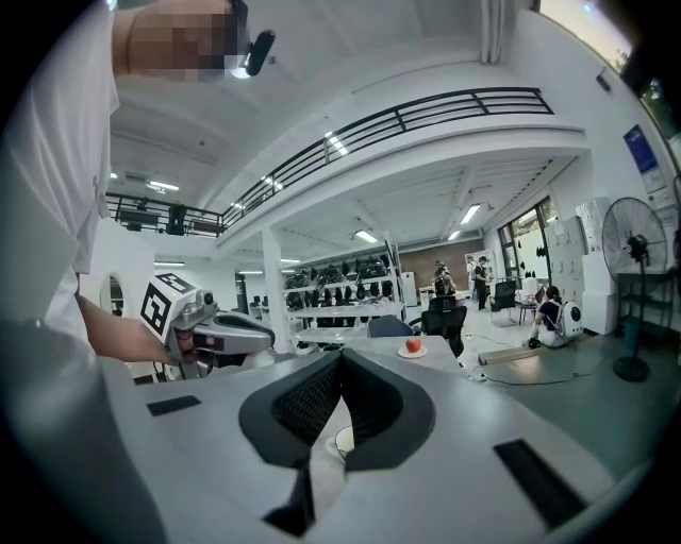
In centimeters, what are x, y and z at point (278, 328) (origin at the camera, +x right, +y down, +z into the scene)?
(-115.9, 107.0, 275.0)

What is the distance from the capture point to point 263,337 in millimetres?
194

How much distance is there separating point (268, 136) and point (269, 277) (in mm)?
3456

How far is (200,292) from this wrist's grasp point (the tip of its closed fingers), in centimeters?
23.2

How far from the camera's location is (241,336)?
0.18m

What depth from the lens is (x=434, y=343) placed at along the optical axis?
79.8 cm

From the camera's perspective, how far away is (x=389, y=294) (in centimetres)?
244.0

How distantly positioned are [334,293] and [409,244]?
3.67 meters

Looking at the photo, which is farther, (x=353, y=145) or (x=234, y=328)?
(x=353, y=145)

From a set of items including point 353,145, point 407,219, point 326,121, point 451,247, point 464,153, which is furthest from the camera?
point 451,247

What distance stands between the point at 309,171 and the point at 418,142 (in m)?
2.00

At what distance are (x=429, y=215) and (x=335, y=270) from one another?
3037mm

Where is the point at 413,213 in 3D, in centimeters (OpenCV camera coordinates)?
(176.0, -141.6, 361.6)

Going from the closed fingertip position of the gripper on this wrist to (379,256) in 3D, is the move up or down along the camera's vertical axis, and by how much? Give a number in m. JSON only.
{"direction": "up", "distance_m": 0.282}

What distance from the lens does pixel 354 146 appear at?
7.350ft

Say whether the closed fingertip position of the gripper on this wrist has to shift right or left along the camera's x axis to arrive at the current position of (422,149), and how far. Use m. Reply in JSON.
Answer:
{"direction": "right", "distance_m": 0.999}

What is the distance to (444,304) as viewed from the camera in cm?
153.6

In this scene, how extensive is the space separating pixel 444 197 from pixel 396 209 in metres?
1.07

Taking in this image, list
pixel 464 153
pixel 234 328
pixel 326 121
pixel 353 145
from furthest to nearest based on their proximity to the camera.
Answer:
pixel 326 121, pixel 353 145, pixel 464 153, pixel 234 328

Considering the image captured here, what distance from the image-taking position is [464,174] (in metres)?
1.95

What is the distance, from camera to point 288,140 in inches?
125.39

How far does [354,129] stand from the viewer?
218.8 centimetres

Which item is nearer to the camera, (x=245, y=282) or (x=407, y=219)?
(x=407, y=219)

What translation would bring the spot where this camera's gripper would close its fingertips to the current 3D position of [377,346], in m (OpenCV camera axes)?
(0.229, 0.421, 0.825)

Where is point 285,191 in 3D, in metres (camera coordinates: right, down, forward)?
(-0.937, -1.335, 2.472)

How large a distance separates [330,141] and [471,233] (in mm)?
4975
